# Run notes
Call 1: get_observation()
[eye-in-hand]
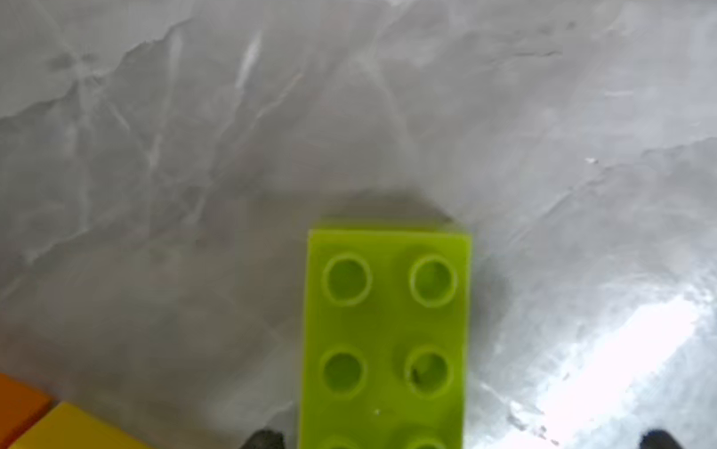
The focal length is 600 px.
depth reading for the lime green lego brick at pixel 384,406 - 11.9 centimetres.
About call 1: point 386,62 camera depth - 13.3 centimetres.
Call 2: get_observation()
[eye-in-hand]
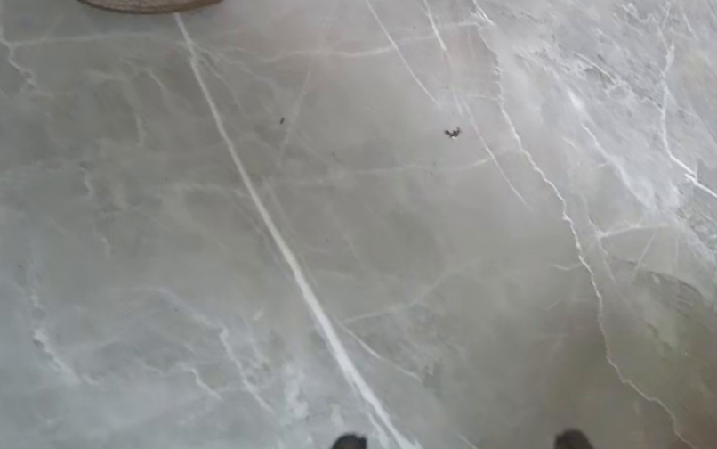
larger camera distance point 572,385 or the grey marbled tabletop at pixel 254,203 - Point 572,385.
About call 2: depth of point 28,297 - 18.5 centimetres.
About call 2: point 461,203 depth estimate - 23.8 centimetres.
